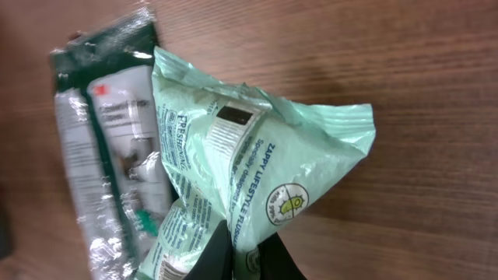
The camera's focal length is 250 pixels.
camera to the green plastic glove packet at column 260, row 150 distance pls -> 7 centimetres
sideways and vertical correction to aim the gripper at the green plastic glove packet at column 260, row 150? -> right: 0 centimetres / up: 4 centimetres
